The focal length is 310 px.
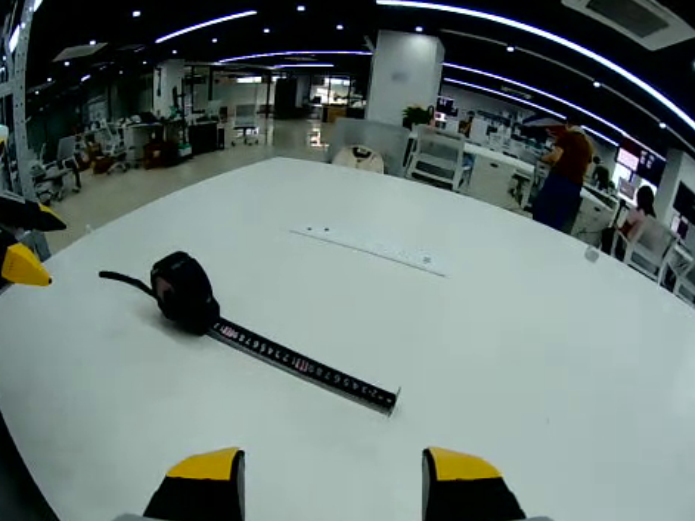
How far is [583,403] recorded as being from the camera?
0.290 meters

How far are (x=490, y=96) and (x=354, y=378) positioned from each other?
6.659 m

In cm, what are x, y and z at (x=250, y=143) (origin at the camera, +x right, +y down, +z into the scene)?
(-170.0, -213.5, 514.9)

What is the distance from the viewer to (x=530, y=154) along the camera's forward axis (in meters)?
4.299

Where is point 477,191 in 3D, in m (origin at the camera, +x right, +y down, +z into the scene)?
(1.294, -0.728, 2.908)

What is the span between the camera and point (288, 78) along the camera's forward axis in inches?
215.33

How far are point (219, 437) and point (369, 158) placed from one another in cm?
161.2

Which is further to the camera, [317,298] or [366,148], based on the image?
[366,148]

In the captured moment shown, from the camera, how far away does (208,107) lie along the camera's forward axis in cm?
493.2

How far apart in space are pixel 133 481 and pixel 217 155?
516.7 centimetres

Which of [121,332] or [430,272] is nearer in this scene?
[121,332]

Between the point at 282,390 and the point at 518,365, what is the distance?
0.969ft

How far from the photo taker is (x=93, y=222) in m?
2.333

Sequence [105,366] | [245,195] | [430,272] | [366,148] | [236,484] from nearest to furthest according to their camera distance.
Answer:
[236,484]
[105,366]
[430,272]
[245,195]
[366,148]

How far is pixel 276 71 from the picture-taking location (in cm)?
546.3

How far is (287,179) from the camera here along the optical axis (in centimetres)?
91.7

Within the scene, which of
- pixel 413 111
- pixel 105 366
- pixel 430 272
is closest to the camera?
pixel 105 366

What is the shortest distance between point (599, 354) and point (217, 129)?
5.674m

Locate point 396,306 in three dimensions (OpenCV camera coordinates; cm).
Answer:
(6.8, 6.2, 42.5)

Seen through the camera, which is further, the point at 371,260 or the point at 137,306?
the point at 371,260

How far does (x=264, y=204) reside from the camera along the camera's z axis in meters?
0.715

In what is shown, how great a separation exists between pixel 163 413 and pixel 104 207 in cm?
356.7

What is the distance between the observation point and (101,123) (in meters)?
3.885
